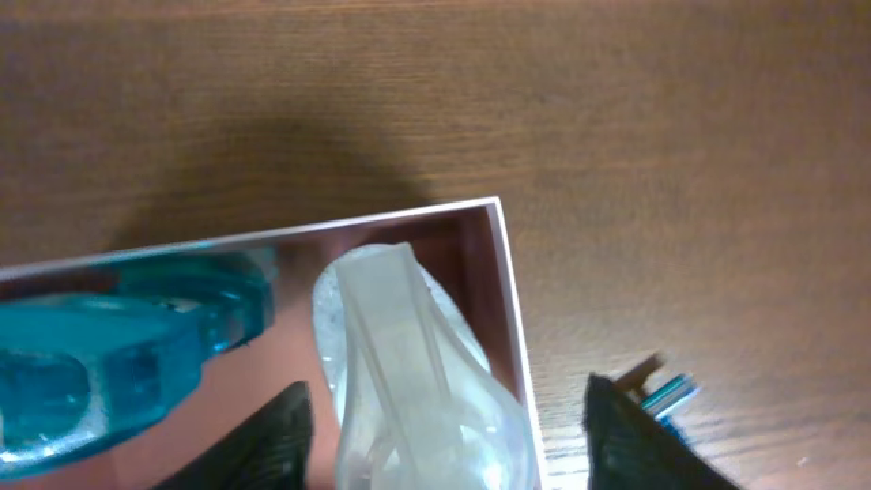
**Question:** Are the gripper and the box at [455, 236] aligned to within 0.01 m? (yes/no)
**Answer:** no

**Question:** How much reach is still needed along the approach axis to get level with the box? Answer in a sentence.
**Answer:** The box is 0.148 m ahead.

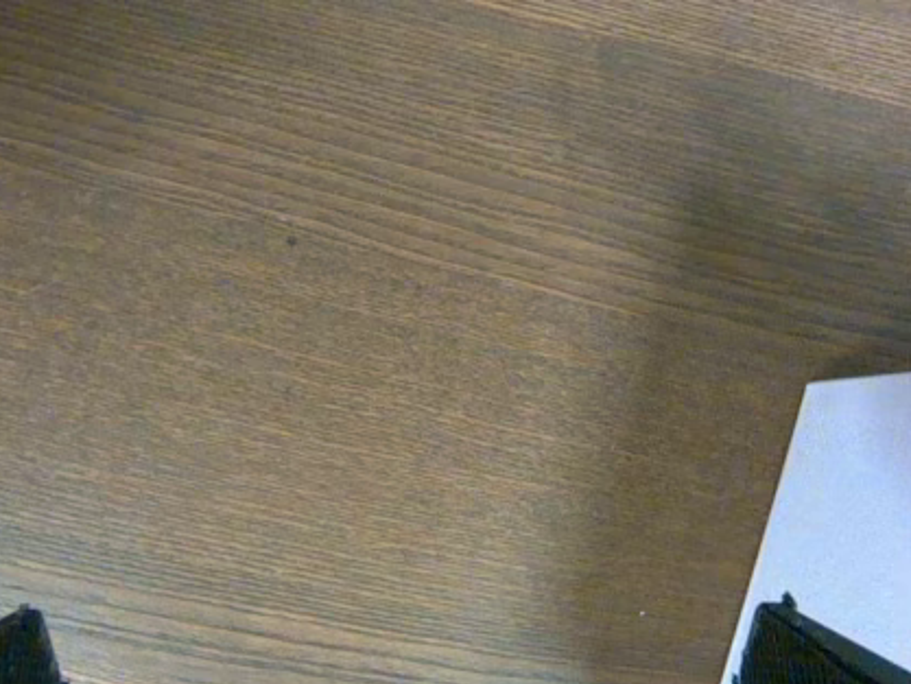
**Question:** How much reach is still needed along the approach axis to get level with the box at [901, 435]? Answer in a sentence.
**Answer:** The box is 0.112 m ahead.

